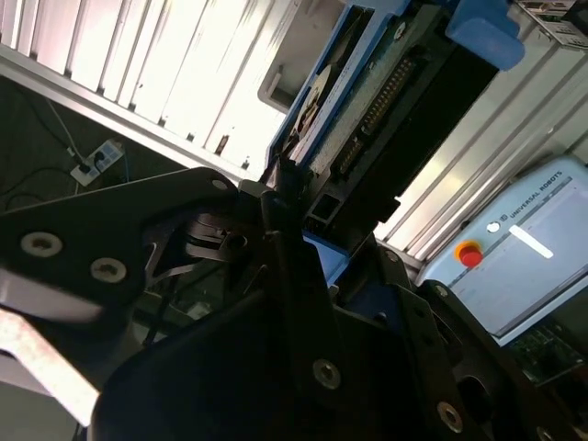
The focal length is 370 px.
1. How much further from the camera does the surface at (570,123) appear to be than the surface at (392,331) (centimeters)? Roughly is fine. Spell it out.
Thirty-seven centimetres
2. distance from camera to the surface at (356,221) (centimeters)? Roughly is fine. Spell it out.
Twelve centimetres
3. Which one's further back, the surface at (261,195) or the surface at (77,265)?
The surface at (261,195)
4. How far does the surface at (45,256) lie from the point of view of this shot (centimeters)? Roughly is fine. Spell it out.
Six centimetres
5. What depth does the camera see the surface at (108,28) at (centimeters)? Roughly is fine. Spell it out.
Forty-one centimetres
6. How much is the distance from the surface at (392,331) to the surface at (108,28) (centimeters)? Roughly is fine. Spell it out.
Forty-seven centimetres
